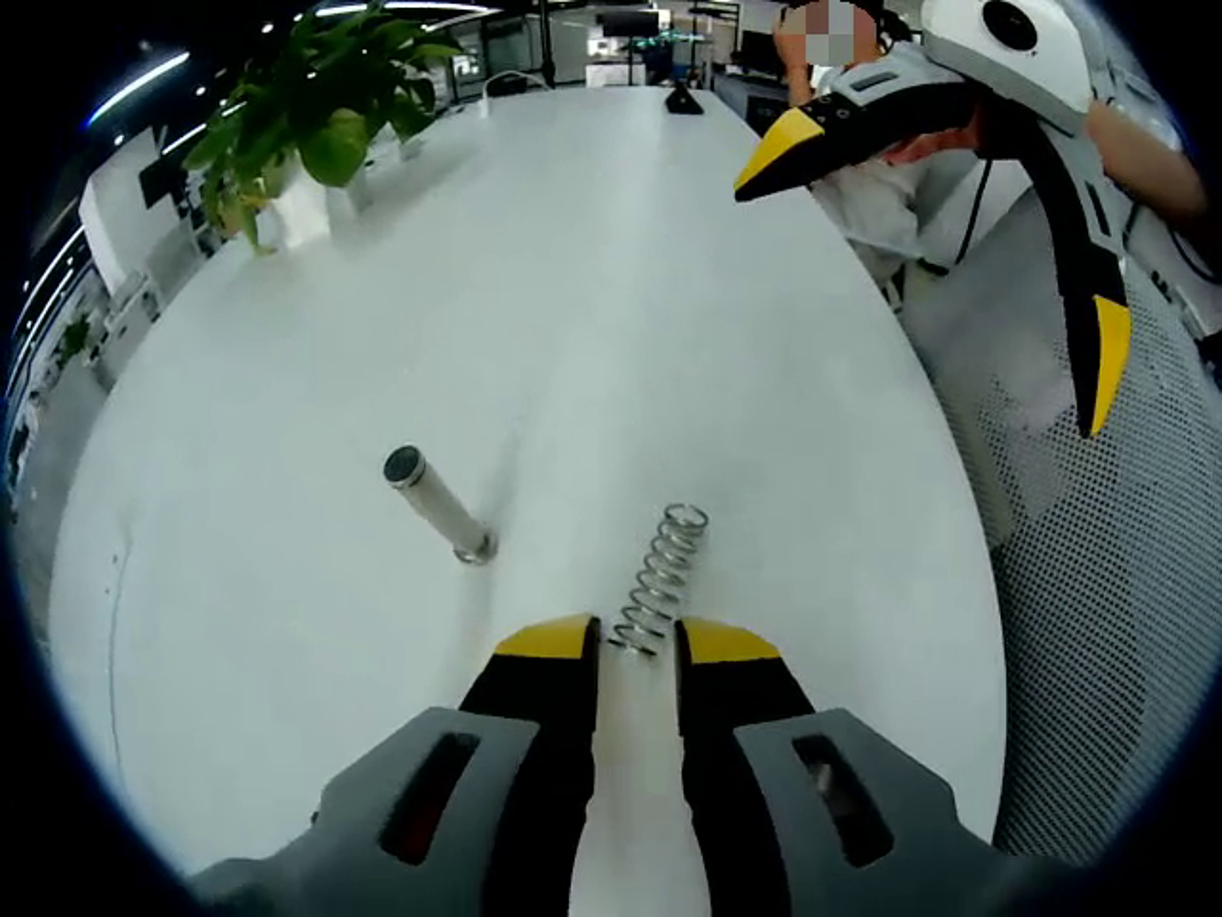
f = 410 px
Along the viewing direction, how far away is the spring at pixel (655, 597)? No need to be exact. About 5 in
